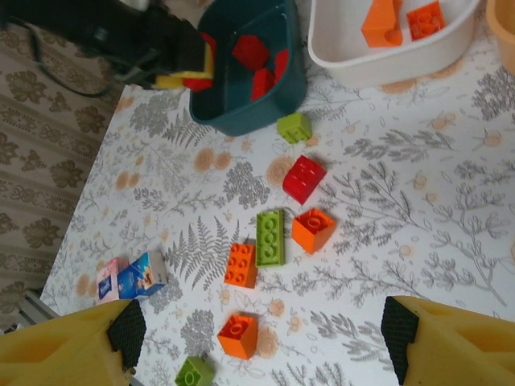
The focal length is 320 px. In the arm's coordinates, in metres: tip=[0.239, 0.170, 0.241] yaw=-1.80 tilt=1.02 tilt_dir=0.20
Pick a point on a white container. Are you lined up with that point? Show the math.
White container: pixel (339, 48)
Going straight down, the gripper lands at: (412, 329)
Error right in the image ≈ -0.013 m
Error up in the image ≈ 0.330 m
Image right, in the arm's axes = (cos(yaw), sin(yaw)) = (cos(-1.80), sin(-1.80)) = (-0.227, -0.974)
Image up, in the arm's axes = (-sin(yaw), cos(yaw)) = (0.974, -0.227)
Move = error right × image right + error up × image up = -0.013 × (-0.227, -0.974) + 0.330 × (0.974, -0.227) = (0.324, -0.062) m
New position = tip + move = (0.239, 0.170) + (0.324, -0.062) = (0.563, 0.108) m
Distance to move = √(0.324² + (-0.062)²) = 0.330 m
Lined up (within 0.02 m)? 0.330 ≥ 0.02, so no
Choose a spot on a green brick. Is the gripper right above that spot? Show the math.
Green brick: pixel (269, 221)
Going straight down, the gripper lands at: (412, 329)
Error right in the image ≈ -0.130 m
Error up in the image ≈ 0.123 m
Image right, in the arm's axes = (cos(yaw), sin(yaw)) = (cos(-1.80), sin(-1.80)) = (-0.227, -0.974)
Image up, in the arm's axes = (-sin(yaw), cos(yaw)) = (0.974, -0.227)
Move = error right × image right + error up × image up = -0.130 × (-0.227, -0.974) + 0.123 × (0.974, -0.227) = (0.149, 0.099) m
New position = tip + move = (0.239, 0.170) + (0.149, 0.099) = (0.388, 0.269) m
Distance to move = √(0.149² + 0.099²) = 0.179 m
Lined up (within 0.02 m)? 0.179 ≥ 0.02, so no
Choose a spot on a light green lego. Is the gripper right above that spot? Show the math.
Light green lego: pixel (294, 126)
Going straight down, the gripper lands at: (412, 329)
Error right in the image ≈ -0.076 m
Error up in the image ≈ 0.220 m
Image right, in the arm's axes = (cos(yaw), sin(yaw)) = (cos(-1.80), sin(-1.80)) = (-0.227, -0.974)
Image up, in the arm's axes = (-sin(yaw), cos(yaw)) = (0.974, -0.227)
Move = error right × image right + error up × image up = -0.076 × (-0.227, -0.974) + 0.220 × (0.974, -0.227) = (0.232, 0.024) m
New position = tip + move = (0.239, 0.170) + (0.232, 0.024) = (0.471, 0.194) m
Distance to move = √(0.232² + 0.024²) = 0.233 m
Lined up (within 0.02 m)? 0.233 ≥ 0.02, so no
